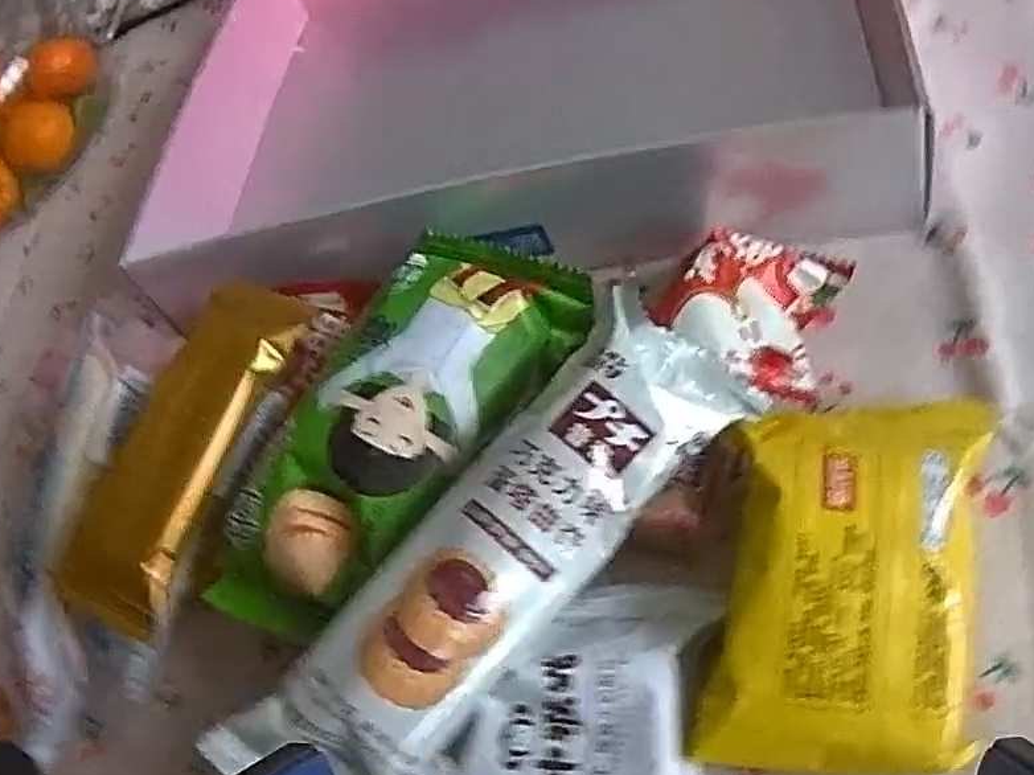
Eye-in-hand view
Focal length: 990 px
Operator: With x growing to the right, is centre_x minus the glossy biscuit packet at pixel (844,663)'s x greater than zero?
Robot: no
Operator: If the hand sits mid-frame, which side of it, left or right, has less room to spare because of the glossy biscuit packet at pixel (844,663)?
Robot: right
